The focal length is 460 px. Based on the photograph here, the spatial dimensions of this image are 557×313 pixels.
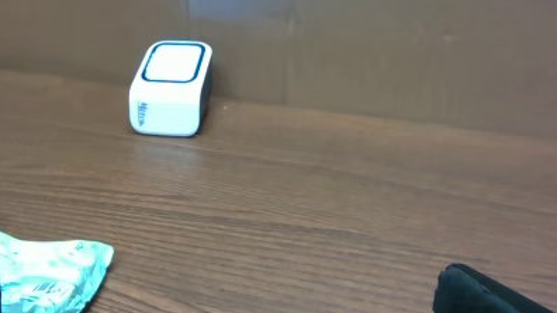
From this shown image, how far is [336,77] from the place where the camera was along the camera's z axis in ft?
2.044

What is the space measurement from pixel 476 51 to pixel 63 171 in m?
0.495

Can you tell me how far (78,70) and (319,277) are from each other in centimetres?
57.7

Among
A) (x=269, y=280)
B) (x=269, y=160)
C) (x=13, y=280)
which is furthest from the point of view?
(x=269, y=160)

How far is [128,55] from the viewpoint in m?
0.693

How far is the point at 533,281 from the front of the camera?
378 millimetres

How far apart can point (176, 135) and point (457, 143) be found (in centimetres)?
33.7

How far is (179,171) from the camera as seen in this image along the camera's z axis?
487 millimetres

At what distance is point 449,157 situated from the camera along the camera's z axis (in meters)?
0.542

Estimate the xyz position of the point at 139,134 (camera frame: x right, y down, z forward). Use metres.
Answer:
(-0.175, -0.028, 0.559)

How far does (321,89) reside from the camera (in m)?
0.636

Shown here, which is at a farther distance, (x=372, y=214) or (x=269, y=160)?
(x=269, y=160)

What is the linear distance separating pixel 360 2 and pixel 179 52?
23.8cm

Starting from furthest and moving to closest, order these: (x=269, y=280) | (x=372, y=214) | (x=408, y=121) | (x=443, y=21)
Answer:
(x=408, y=121) → (x=443, y=21) → (x=372, y=214) → (x=269, y=280)

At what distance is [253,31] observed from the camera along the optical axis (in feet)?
2.040

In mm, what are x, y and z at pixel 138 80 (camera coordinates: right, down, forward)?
(-173, -94, 544)

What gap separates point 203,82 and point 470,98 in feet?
1.085

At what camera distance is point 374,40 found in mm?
586

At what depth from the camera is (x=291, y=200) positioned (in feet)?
1.486

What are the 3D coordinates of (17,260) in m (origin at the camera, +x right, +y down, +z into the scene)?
(-0.188, 0.076, 0.314)

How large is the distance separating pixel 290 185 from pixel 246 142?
103 millimetres

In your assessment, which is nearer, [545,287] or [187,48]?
[545,287]

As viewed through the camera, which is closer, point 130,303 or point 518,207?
point 130,303
